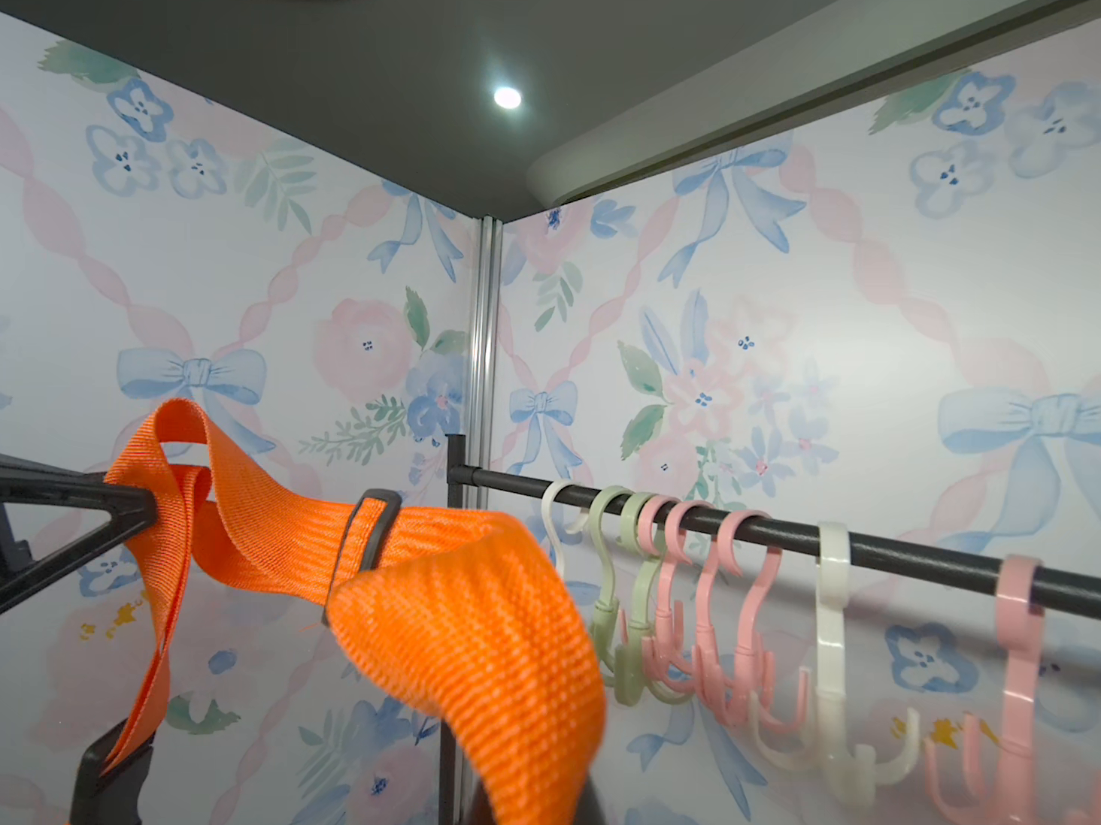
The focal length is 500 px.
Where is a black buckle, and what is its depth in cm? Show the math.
Pixel: (107, 792)
Edges: (73, 795), (136, 805)
Size in the image = √((136 - 73)² + (805 - 795)²) = 64 px
Real size ≈ 3.1 cm
Depth = focal length · real size / size in the image = 500 · 3.1 / 64 = 24.2 cm
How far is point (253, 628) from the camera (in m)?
0.636
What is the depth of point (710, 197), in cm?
59.9
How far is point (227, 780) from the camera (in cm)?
62.9
